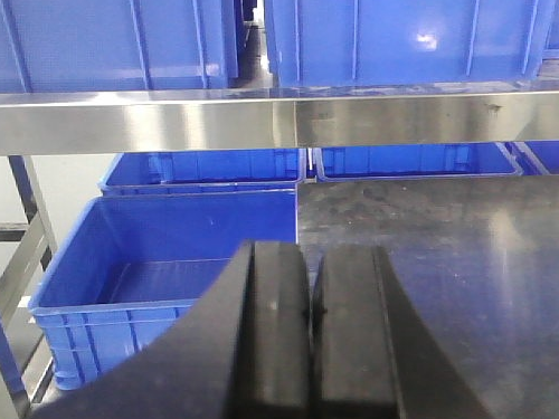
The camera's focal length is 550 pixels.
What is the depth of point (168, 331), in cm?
8.5
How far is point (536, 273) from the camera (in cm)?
48.7
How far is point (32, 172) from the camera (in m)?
1.435
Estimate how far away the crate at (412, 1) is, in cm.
60.9
